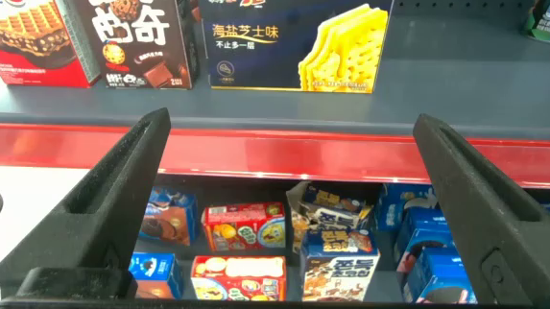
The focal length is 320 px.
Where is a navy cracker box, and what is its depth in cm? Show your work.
Position in the image: (295, 30)
Edge pixels: (202, 26), (386, 33)
Apparent size = √((386 − 202)² + (33 − 26)²) = 184 px
Actual size ≈ 15.6 cm
Depth = focal length × actual size / apparent size = 320 × 15.6 / 184 = 27.1 cm
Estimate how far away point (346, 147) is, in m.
0.232
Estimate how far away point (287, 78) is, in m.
0.293
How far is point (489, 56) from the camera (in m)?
0.363
